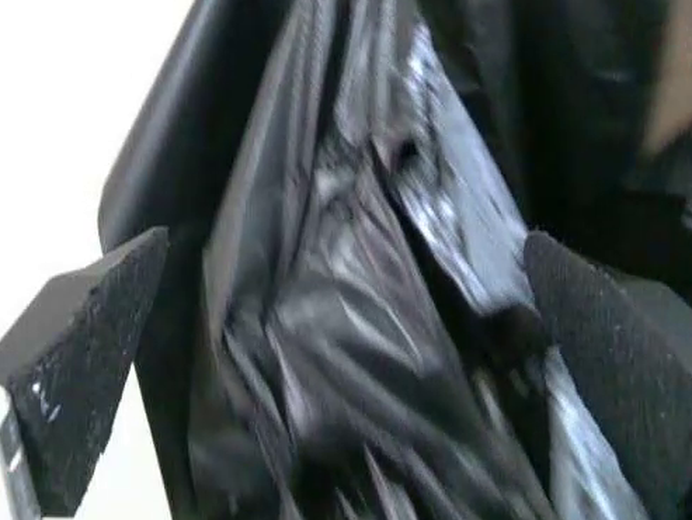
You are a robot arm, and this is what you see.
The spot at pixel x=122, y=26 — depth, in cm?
20.6cm
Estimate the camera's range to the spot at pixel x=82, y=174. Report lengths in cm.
21.7cm
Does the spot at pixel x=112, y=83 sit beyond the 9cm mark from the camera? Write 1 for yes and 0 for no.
1
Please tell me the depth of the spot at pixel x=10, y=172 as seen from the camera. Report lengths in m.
0.203m
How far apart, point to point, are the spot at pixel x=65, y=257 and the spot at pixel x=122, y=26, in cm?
9.5cm
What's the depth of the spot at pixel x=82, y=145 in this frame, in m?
0.213m
